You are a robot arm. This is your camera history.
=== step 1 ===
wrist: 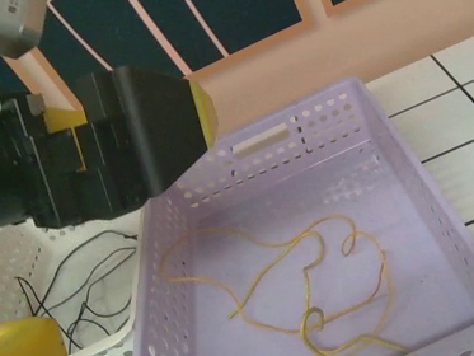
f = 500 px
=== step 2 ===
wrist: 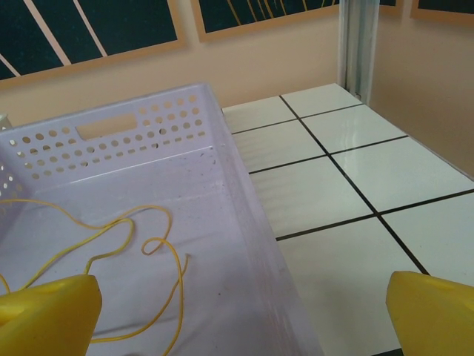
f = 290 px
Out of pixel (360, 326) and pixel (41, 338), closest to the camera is pixel (41, 338).
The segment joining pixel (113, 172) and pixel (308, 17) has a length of 14.3 inches.
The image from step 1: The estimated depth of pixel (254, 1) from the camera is 24.1 inches.
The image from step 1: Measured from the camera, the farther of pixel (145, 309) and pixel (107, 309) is pixel (107, 309).
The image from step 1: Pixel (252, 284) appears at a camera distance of 19.2 inches.
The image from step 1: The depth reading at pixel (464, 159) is 18.8 inches.
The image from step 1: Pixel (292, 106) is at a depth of 21.3 inches.
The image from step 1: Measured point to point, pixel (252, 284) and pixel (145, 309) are 4.3 inches apart.
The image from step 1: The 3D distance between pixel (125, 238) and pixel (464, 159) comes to 16.3 inches.
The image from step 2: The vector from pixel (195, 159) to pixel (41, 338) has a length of 11.6 inches.
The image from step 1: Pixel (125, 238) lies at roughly 25.6 inches from the camera.
